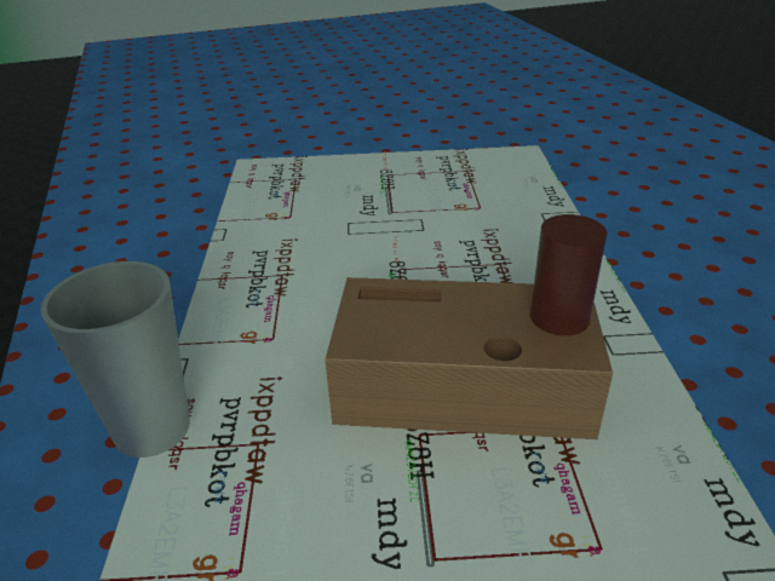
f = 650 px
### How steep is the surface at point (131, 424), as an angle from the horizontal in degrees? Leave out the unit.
84

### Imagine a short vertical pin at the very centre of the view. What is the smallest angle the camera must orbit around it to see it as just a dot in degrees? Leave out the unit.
55

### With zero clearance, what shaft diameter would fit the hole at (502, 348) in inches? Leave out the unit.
0.9

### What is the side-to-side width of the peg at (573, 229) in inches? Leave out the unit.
1.4

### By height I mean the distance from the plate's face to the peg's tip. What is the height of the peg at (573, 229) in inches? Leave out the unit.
2.5

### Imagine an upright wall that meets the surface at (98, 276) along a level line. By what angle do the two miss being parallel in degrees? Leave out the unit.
6

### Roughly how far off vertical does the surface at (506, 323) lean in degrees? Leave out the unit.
90

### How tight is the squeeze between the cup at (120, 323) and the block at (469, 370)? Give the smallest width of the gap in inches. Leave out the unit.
3.3

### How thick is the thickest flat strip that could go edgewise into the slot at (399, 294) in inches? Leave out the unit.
0.6

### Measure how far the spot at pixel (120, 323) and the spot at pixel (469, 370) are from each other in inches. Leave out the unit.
7.5

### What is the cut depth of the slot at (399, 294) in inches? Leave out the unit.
0.3

